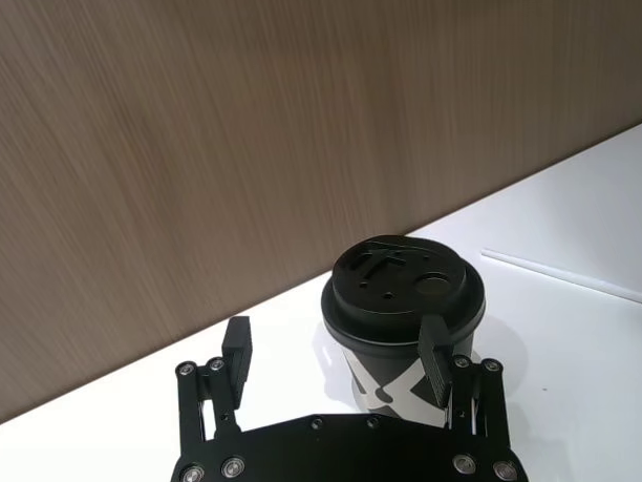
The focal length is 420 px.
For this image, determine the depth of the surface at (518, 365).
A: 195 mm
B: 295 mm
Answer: B
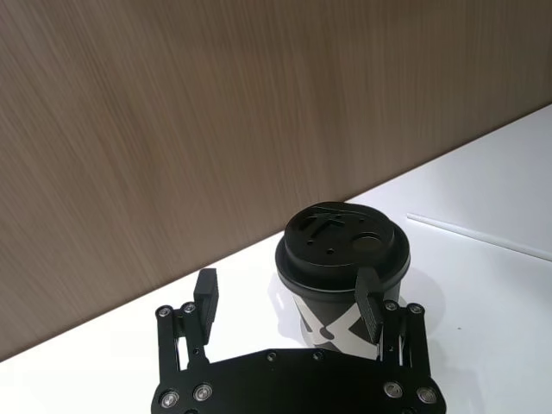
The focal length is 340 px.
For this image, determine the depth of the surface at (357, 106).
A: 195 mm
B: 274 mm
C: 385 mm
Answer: C
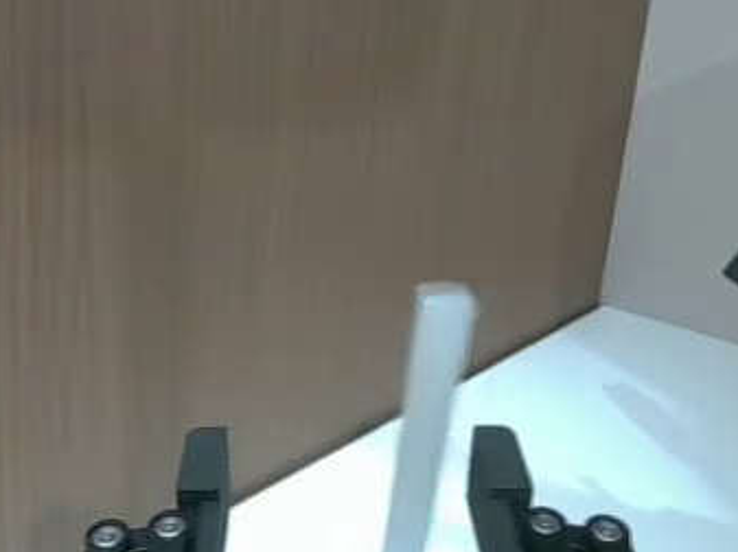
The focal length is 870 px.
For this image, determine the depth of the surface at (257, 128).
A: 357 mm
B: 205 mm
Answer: A
